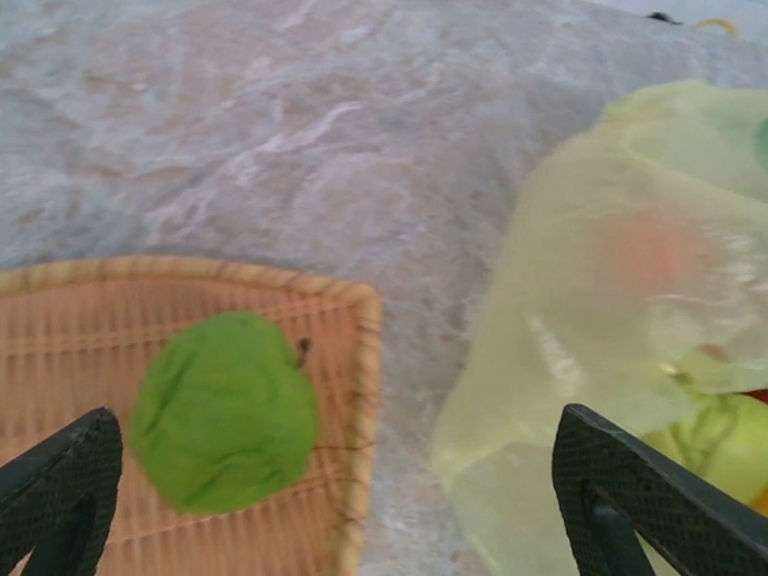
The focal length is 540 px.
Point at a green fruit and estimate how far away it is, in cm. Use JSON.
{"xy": [225, 410], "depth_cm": 17.6}
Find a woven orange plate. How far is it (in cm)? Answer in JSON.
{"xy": [7, 358], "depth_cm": 21.6}
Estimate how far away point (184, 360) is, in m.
0.184
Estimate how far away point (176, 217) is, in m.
0.287
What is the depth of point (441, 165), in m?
0.367
